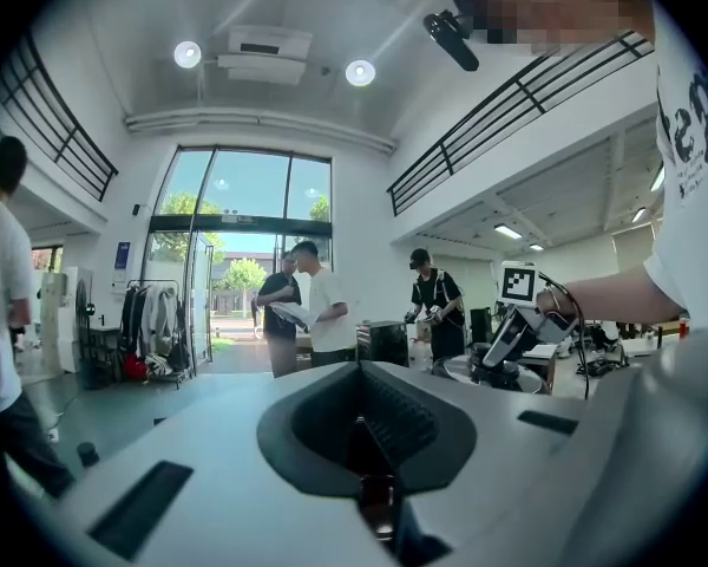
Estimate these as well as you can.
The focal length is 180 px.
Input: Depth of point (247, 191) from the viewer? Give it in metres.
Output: Roughly 3.37 m.
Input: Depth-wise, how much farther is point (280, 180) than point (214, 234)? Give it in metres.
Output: Roughly 0.54 m.
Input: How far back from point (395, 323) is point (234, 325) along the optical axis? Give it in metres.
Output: Roughly 0.58 m.
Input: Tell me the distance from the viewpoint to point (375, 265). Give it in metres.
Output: Roughly 4.05 m.
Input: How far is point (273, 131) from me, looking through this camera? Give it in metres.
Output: Roughly 3.29 m.
